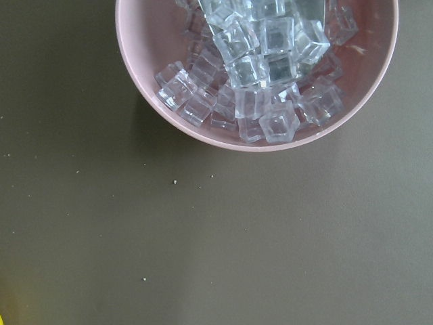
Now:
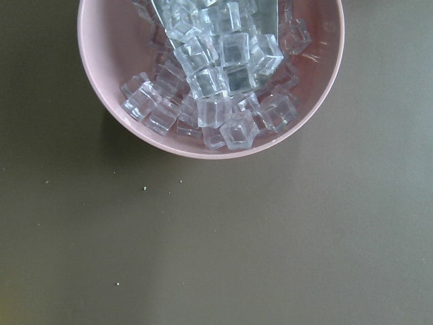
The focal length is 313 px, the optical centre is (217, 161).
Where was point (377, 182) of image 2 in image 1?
[422, 185]
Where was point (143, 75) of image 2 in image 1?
[178, 64]
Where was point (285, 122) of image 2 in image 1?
[329, 115]
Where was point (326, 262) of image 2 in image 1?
[364, 268]
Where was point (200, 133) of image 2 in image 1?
[235, 125]
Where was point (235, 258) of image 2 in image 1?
[265, 259]
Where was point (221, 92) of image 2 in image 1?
[259, 82]
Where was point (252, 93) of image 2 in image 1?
[293, 83]
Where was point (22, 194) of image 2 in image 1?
[53, 183]
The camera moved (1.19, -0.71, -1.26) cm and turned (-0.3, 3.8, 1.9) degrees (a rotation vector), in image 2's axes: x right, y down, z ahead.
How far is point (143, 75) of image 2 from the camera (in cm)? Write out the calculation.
Match in image 1: (178, 64)
Lens distortion: small
Without the rotation = (178, 64) rotated by (0.3, -3.8, -1.9) degrees = (153, 63)
Shift in y = 63 - 75 = -12 px
Pixels from centre = 63 - 161 = -98 px
Depth = (focal length * move down - pixels from centre * move ahead) / shift = (313 * (-0.71) - (-98) * (-1.26)) / (-12) = (-222.23 - 123.48) / (-12) = -345.71 / (-12) = 28.8 cm
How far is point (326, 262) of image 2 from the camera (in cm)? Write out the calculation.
Match in image 1: (364, 268)
Lens distortion: small
Without the rotation = (364, 268) rotated by (0.3, -3.8, -1.9) degrees = (342, 259)
Shift in x = 342 - 326 = 16 px
Pixels from centre = 342 - 217 = 125 px
Depth = (focal length * move right - pixels from centre * move ahead) / shift = (313 * 1.19 - 125 * (-1.26)) / 16 = (372.47 - (-157.5)) / 16 = 529.97 / 16 = 33.1 cm
